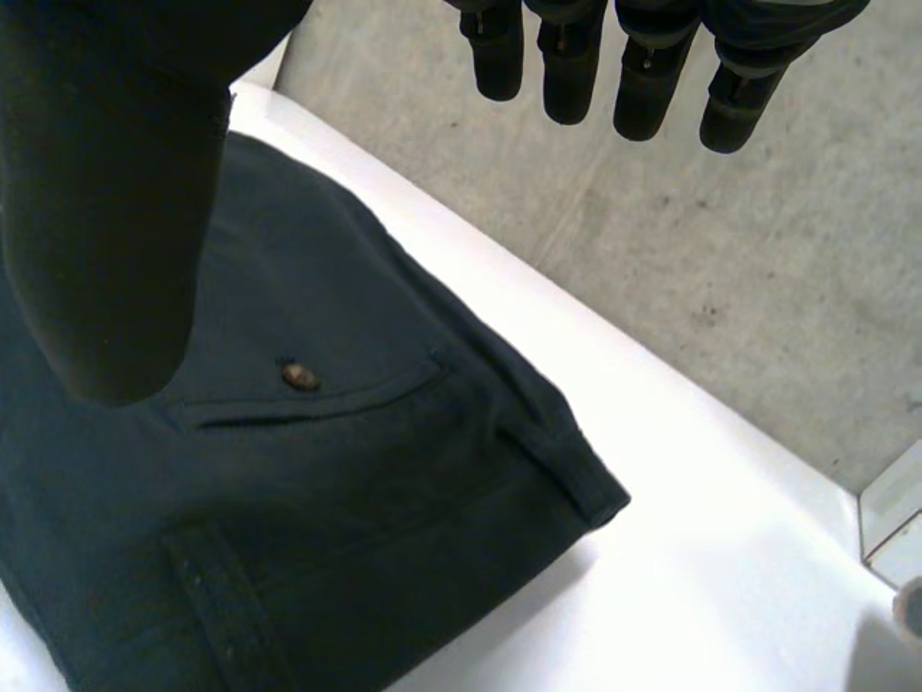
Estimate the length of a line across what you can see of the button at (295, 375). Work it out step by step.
Actual span ~ 1.6 cm
Opposite edges: (283, 369), (319, 387)
Span in the image = sqrt((319 - 283)**2 + (387 - 369)**2) = 40 px
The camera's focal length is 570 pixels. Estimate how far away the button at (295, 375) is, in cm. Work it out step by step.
Depth = focal length * actual span / span in the image = 570 * 1.6 / 40 = 22.8 cm
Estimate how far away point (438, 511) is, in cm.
19.3
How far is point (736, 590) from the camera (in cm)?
31.4
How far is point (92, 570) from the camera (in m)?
0.134
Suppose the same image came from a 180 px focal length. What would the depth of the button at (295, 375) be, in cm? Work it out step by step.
Depth = focal length * actual span / span in the image = 180 * 1.6 / 40 = 7.2 cm
